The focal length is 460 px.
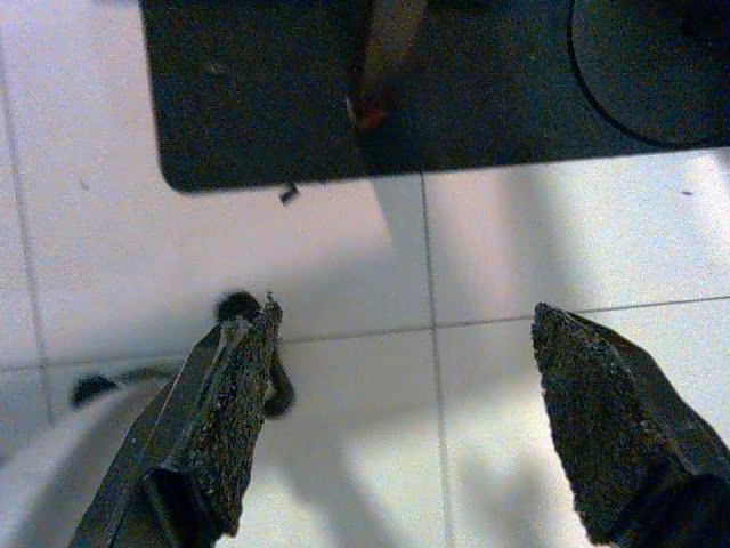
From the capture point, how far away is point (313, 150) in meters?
0.686

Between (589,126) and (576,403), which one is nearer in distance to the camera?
(576,403)

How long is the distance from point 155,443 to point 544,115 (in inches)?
29.73

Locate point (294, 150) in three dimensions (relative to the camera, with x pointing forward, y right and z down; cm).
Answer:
(68.4, -10.4, -17.4)

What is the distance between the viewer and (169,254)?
2.202 ft

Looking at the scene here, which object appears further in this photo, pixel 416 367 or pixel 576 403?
pixel 416 367

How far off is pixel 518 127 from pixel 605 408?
2.294ft

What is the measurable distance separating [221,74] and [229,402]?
0.694 meters

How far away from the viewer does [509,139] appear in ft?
2.327

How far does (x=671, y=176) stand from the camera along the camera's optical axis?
28.25 inches

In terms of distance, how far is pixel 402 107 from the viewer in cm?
70.9

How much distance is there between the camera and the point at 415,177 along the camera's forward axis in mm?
696

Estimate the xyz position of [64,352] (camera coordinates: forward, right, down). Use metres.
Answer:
(0.653, -0.427, 0.120)

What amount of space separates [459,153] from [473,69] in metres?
0.132

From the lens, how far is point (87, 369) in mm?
653

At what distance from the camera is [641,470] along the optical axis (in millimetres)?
72

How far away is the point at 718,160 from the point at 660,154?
0.091m

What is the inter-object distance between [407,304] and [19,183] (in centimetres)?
59.4

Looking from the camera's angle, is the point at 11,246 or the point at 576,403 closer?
the point at 576,403

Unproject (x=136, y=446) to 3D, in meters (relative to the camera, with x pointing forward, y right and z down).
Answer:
(0.070, -0.035, 0.027)

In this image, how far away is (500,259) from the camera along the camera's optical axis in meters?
0.711
